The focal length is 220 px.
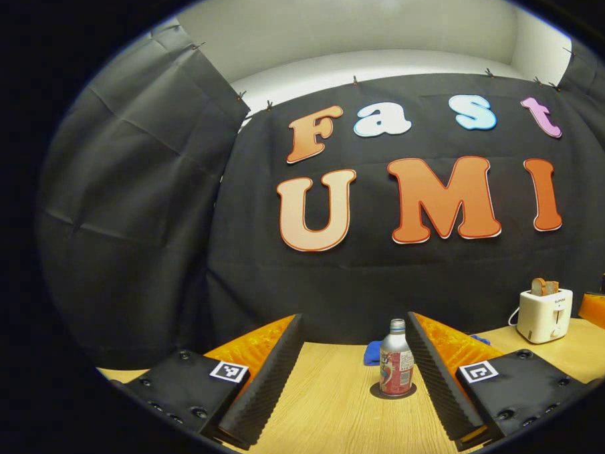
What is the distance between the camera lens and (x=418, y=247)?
0.540 m

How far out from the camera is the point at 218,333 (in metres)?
0.739

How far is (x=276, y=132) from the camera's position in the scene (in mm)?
951

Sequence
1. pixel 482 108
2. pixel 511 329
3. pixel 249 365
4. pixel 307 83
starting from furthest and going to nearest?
pixel 307 83 → pixel 482 108 → pixel 511 329 → pixel 249 365

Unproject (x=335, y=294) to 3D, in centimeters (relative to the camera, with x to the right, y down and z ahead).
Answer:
(9.4, 23.3, 61.4)

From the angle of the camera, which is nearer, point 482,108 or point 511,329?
point 511,329

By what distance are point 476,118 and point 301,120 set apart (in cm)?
77.5

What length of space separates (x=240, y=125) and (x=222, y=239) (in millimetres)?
834

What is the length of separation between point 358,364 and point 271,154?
3.127ft

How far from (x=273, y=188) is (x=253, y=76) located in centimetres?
140.6

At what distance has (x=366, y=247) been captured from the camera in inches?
23.61

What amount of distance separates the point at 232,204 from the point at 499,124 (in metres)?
1.142

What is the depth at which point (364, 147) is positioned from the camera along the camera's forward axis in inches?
27.21

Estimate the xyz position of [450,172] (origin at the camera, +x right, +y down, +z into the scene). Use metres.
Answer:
(0.452, -0.201, 0.531)

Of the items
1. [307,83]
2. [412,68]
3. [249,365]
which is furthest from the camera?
[307,83]

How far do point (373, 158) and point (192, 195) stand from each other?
709 millimetres

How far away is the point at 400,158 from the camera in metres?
0.616

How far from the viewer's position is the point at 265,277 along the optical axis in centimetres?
71.1

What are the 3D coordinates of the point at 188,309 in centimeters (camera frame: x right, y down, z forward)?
(-43.2, 32.5, 64.2)

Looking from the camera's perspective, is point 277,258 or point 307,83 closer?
point 277,258

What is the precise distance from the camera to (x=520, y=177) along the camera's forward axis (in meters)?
0.427

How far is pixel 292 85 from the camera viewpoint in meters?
1.153

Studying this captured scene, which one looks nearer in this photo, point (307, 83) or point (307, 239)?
point (307, 239)
